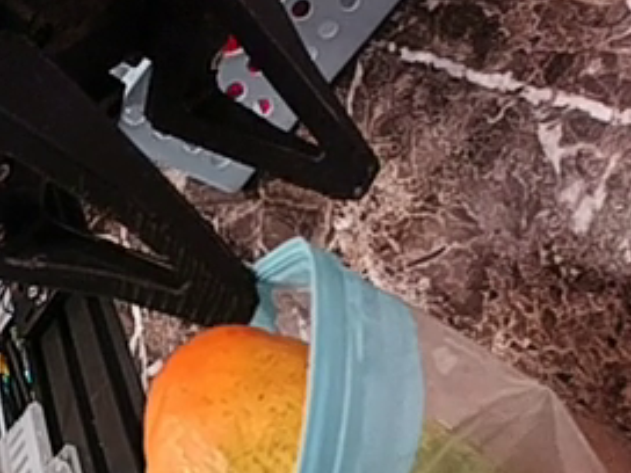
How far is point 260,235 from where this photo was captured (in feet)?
1.12

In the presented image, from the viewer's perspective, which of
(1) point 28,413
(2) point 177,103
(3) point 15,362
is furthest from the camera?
(3) point 15,362

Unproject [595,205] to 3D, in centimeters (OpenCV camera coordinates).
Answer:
(8.6, -1.1, 23.4)

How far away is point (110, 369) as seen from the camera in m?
0.39

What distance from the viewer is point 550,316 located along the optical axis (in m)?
0.23

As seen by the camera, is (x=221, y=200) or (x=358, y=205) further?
(x=221, y=200)

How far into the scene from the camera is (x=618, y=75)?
24.3cm

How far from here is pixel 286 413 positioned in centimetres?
11.6

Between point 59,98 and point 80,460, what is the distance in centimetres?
27.6

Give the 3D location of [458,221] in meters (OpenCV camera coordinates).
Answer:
(0.049, -0.005, 0.270)

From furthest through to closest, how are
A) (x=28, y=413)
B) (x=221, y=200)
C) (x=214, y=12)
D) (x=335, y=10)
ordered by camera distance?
(x=28, y=413)
(x=221, y=200)
(x=335, y=10)
(x=214, y=12)

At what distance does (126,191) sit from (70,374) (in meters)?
0.29

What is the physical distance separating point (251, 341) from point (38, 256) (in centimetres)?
7.0

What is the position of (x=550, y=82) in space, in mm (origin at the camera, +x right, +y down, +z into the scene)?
(81, -53, 262)

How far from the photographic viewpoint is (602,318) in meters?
0.22

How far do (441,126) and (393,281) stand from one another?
6.0 cm

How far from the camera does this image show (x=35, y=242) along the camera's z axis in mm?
177

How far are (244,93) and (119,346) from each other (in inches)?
5.88

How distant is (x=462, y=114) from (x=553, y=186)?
0.05m

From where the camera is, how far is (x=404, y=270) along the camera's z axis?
11.01 inches

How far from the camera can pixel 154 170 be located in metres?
0.16

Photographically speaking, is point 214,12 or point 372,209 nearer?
point 214,12

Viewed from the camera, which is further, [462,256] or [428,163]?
[428,163]
